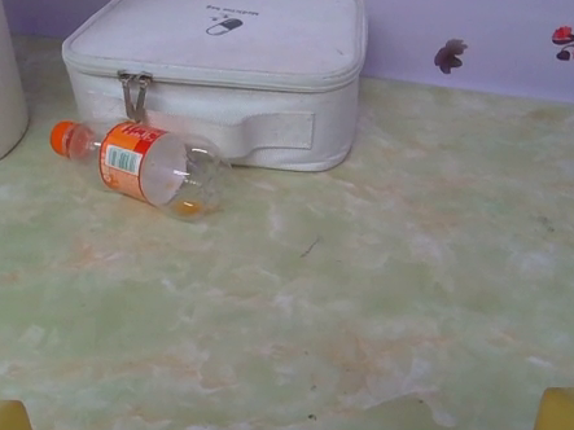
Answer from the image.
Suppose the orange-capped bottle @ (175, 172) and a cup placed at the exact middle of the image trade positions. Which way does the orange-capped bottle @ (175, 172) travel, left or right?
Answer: right
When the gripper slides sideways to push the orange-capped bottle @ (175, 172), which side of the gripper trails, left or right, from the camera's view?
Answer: right
